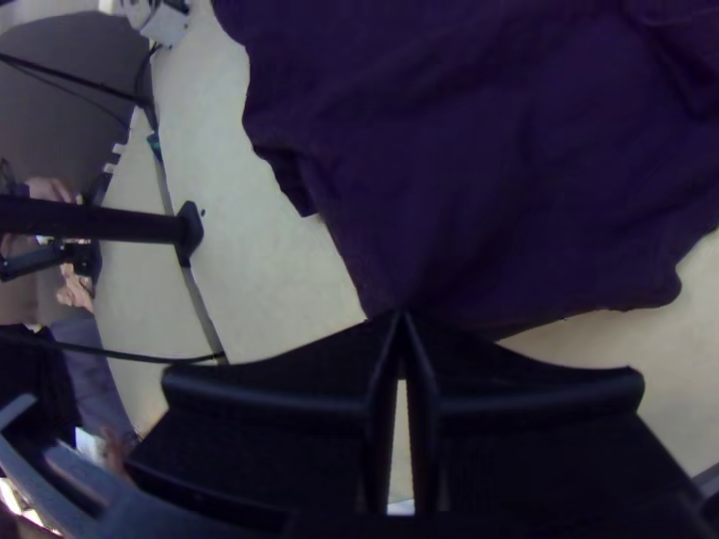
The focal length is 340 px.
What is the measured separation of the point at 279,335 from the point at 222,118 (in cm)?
20.4

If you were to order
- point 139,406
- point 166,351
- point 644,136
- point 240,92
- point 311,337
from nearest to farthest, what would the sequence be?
point 644,136, point 311,337, point 240,92, point 166,351, point 139,406

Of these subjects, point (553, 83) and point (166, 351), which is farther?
point (166, 351)

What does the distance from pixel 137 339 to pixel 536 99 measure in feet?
1.654

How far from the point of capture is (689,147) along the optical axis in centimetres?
9.8

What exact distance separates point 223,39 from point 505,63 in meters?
0.317

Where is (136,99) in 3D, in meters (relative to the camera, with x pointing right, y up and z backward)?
(-0.355, 0.242, -0.397)

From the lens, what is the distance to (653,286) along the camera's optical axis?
4.33 inches

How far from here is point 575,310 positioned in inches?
5.27

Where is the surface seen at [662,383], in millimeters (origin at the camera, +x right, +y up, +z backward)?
(159, -70, -124)

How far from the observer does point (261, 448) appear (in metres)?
0.037

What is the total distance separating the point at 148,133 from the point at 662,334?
555mm

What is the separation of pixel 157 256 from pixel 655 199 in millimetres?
438

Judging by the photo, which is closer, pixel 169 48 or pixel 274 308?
pixel 274 308

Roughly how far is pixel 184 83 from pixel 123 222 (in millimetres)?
204

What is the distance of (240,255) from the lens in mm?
268

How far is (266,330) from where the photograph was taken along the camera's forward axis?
0.255 m

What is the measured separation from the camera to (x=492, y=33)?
137 millimetres

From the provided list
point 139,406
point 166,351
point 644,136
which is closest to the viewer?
point 644,136

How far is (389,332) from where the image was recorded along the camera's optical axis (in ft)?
0.261

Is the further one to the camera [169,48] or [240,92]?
[169,48]

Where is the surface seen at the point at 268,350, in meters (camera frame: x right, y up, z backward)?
(-0.071, -0.064, -0.255)

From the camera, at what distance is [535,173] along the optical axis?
5.40 inches
